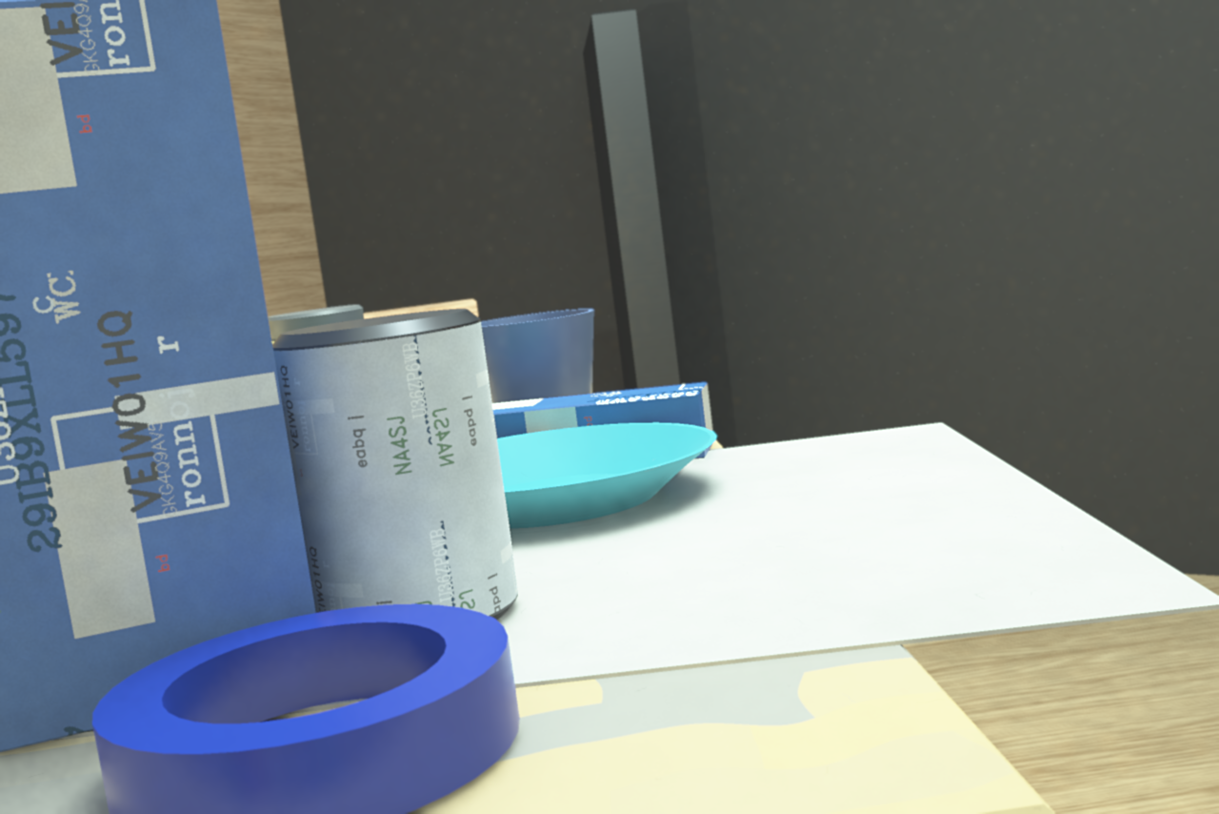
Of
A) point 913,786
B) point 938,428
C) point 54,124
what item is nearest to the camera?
point 913,786

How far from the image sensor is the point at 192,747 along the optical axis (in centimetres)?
29.3

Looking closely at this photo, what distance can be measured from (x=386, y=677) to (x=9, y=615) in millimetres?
113

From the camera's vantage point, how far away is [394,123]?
4098 mm

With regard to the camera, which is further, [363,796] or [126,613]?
[126,613]

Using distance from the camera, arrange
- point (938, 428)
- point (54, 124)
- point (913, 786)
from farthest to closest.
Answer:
point (938, 428) > point (54, 124) > point (913, 786)

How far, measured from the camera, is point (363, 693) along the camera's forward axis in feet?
1.253

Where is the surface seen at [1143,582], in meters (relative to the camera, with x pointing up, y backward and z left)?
(-0.056, -0.399, -0.170)

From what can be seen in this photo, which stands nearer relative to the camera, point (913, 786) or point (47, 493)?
point (913, 786)

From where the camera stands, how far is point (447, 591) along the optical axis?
0.425 meters

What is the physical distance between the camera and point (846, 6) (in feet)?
10.286

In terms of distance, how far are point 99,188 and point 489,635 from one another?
17.6 centimetres

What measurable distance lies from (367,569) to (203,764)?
0.444ft

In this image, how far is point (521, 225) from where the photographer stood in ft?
12.689

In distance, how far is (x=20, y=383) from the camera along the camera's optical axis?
1.209ft

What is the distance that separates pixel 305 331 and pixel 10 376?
3.89 inches

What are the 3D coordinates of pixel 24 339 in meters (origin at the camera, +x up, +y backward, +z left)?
(0.020, -0.368, 0.172)

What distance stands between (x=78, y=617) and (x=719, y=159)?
3.166m

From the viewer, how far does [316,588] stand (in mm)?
436

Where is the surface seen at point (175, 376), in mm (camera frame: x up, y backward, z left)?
(9, -384, 133)

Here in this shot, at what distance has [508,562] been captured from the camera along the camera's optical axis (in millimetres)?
449

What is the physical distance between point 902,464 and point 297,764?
40.0cm
